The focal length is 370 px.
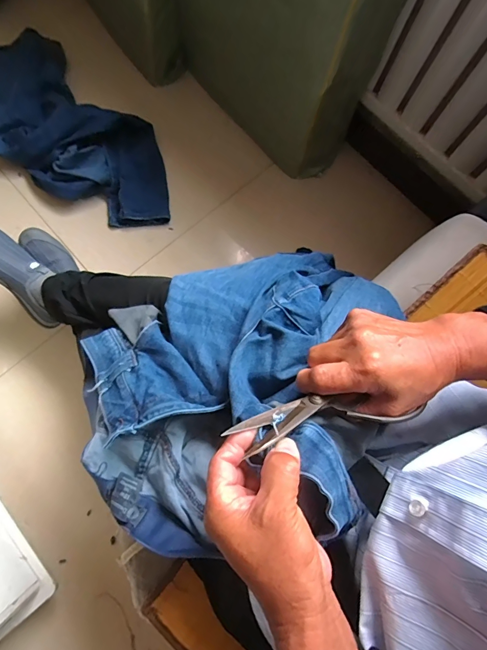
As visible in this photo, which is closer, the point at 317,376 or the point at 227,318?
the point at 317,376

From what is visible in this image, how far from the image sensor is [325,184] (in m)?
1.103

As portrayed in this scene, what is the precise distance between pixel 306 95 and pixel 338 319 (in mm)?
613

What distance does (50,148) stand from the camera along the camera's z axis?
98.6 centimetres

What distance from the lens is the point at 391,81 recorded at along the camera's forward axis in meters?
0.923

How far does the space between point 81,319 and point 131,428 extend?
1.286 ft

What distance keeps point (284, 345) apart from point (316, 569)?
0.697ft

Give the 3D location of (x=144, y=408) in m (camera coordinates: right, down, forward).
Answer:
(-0.114, 0.096, 0.414)

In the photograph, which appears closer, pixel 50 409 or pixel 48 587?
pixel 48 587

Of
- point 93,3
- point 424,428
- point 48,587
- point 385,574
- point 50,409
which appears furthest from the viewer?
point 93,3

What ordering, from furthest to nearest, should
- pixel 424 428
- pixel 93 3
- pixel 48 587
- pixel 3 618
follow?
pixel 93 3, pixel 48 587, pixel 3 618, pixel 424 428

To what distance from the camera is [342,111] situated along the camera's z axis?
36.82 inches

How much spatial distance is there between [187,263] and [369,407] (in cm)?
80.8

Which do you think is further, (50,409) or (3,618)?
(50,409)

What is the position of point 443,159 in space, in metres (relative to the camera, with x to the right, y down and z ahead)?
(0.472, -0.390, 0.925)

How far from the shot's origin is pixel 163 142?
3.770 feet

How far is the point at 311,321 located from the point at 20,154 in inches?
39.19

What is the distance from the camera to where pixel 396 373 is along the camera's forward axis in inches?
12.71

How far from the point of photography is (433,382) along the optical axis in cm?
33.6

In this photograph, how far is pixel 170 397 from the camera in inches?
16.23

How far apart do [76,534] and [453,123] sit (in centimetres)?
132.0

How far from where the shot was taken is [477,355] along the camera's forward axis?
0.337m

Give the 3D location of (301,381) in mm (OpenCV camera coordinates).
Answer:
(54, 54, 353)
